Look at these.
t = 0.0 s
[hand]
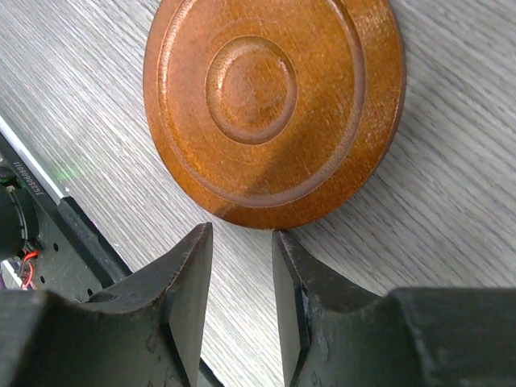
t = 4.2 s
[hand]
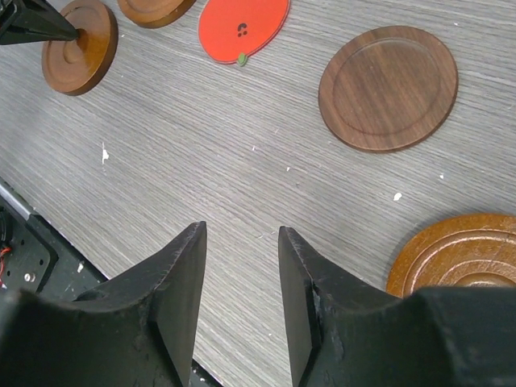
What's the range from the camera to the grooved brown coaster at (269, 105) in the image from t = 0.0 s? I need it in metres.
0.131
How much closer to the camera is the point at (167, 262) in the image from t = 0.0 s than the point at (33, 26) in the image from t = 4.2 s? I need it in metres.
0.227
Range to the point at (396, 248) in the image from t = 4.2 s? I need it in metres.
0.232
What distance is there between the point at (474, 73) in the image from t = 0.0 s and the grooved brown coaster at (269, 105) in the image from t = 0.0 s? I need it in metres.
0.066
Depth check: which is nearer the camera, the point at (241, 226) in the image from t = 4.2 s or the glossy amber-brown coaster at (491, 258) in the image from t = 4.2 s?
glossy amber-brown coaster at (491, 258) in the image from t = 4.2 s
